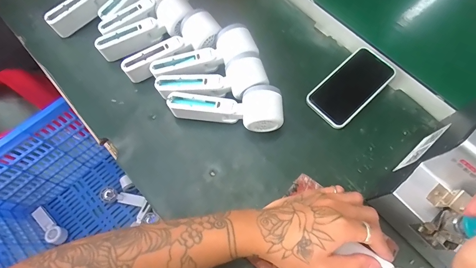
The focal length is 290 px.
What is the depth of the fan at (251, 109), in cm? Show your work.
Edge pixels: (169, 108), (282, 108)
True size across the line of sight ≈ 16.9 cm
Size in pixels = 282 - 169 = 113 px
Distance = focal length · true size / size in pixels = 290 · 16.9 / 113 = 43.4 cm
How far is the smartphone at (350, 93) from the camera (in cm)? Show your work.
Edge pixels: (321, 117), (381, 58)
True size across the line of sight ≈ 13.5 cm
Size in pixels = √((381 - 321)² + (117 - 58)²) = 84 px
Distance = focal length · true size / size in pixels = 290 · 13.5 / 84 = 46.6 cm
